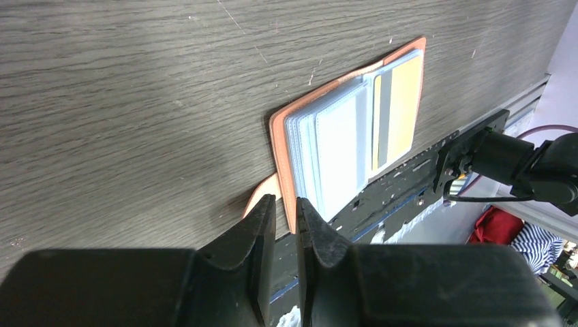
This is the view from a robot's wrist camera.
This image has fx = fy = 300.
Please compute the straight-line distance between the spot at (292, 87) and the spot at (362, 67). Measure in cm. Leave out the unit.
6.3
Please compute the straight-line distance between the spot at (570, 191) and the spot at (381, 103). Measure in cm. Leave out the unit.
26.6
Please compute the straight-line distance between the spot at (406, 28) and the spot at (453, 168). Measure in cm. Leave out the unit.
23.4
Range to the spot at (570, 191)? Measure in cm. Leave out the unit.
31.5
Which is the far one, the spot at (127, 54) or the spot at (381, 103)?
spot at (381, 103)
